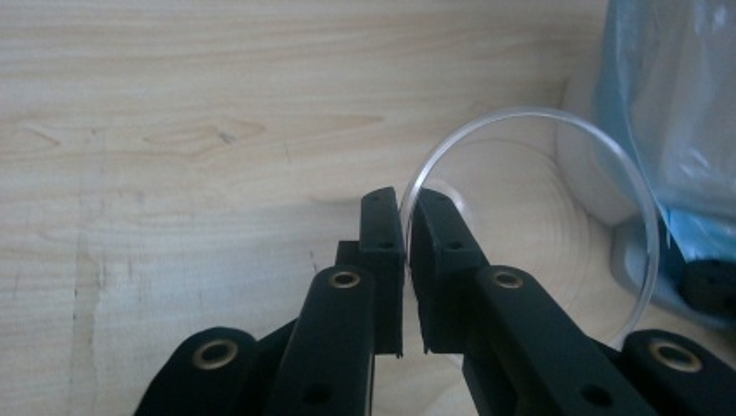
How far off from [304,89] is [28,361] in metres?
0.184

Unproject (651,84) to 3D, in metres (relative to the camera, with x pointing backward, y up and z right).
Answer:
(-0.168, 0.056, 0.127)

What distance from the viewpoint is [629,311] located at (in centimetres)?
19.9

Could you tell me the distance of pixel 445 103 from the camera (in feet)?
0.830

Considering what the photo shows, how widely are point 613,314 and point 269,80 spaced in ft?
0.774

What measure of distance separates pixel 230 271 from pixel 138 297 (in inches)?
1.48

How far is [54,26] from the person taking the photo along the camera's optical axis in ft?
0.730

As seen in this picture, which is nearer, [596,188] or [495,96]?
[596,188]

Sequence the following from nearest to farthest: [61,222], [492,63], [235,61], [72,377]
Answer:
[72,377] < [61,222] < [235,61] < [492,63]

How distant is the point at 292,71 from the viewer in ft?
0.790

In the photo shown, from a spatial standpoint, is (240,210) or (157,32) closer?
(240,210)

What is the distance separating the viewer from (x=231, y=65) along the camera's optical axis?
0.234m

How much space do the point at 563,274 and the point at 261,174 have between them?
0.559 feet

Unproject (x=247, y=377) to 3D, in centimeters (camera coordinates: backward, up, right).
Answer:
(-5.4, -2.4, -1.7)

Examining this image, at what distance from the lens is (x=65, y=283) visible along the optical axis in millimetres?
154

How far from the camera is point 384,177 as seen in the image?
0.698 ft

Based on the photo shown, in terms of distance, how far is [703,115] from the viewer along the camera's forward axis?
15.3 centimetres
